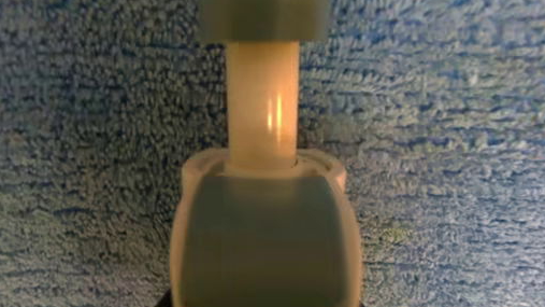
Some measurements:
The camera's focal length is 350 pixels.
> Is the cloth at [42, 114] nearer than 7 inches to the camera or not? Return a boolean.
True
> Is the surface at [469, 35] nearer than 5 inches to the camera or not? Return a boolean.
True
> Is the surface at [283, 266] nearer than 1 inch to the camera or not? Return a boolean.
False
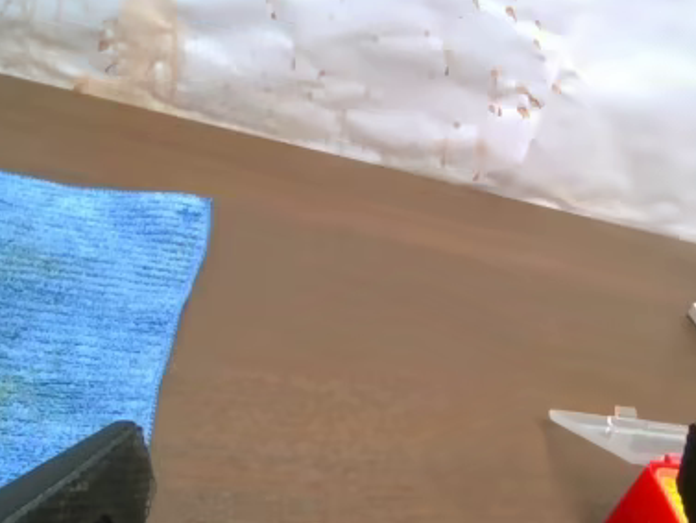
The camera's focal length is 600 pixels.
> Is the cloth at [26, 328] nearer than 5 inches to the camera or not? Return a boolean.
False
> Is the surface at [604, 520] nearer than 20 inches to the camera or not? Return a boolean.
True
> Is the surface at [198, 320] nearer than 20 inches to the camera or not? Return a boolean.
True
